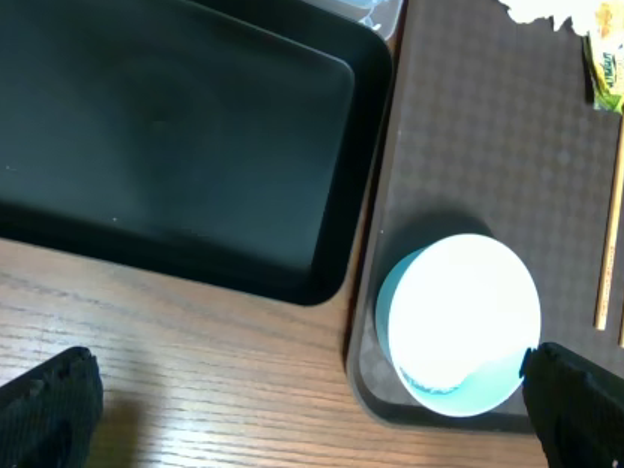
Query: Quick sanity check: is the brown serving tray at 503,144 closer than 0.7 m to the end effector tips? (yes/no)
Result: Yes.
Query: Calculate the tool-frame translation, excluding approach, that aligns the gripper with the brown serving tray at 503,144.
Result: 15.9 cm to the right / 6.2 cm down.
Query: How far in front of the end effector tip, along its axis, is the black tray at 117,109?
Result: 22.7 cm.
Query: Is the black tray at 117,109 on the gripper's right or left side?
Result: Left.
